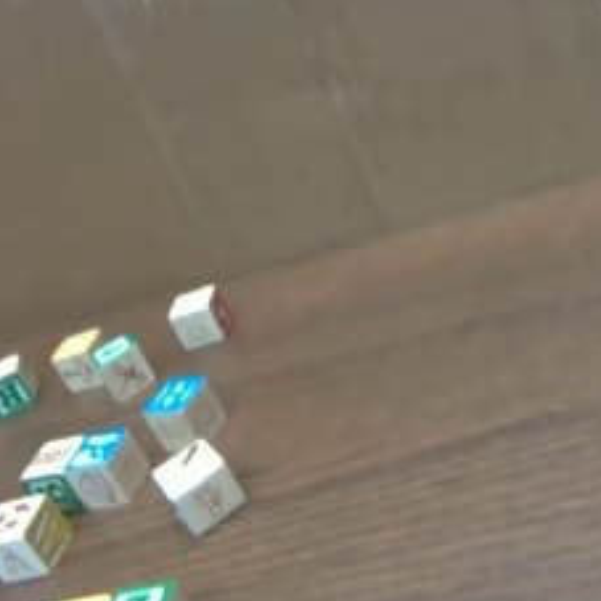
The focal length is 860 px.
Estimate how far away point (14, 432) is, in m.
0.594
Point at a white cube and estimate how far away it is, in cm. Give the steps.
Position in the image: (194, 477)
Endpoints: (177, 452), (223, 521)
Span in the image = √((223 - 177)² + (521 - 452)²) = 83 px
Physical span ≈ 4.0 cm
Depth = focal length × physical span / span in the image = 860 × 4.0 / 83 = 41.4 cm
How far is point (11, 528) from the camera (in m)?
0.429
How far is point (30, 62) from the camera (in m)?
0.639
